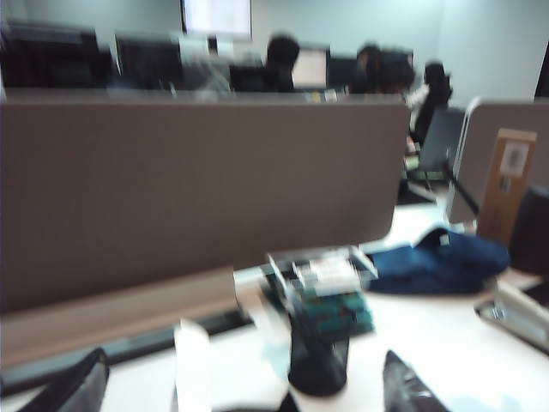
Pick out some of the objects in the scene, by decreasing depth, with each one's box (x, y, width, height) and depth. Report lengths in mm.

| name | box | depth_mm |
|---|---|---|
| black computer monitor | [293, 46, 37, 44] | 4575 |
| black computer monitor | [181, 0, 71, 52] | 3876 |
| black computer monitor | [116, 36, 67, 52] | 3375 |
| black computer monitor | [230, 66, 51, 27] | 2215 |
| gray metal device | [446, 100, 103, 123] | 944 |
| brown cardboard box | [478, 129, 59, 117] | 778 |
| dark blue cloth | [370, 228, 140, 66] | 739 |
| gray metal device | [1, 96, 408, 216] | 586 |

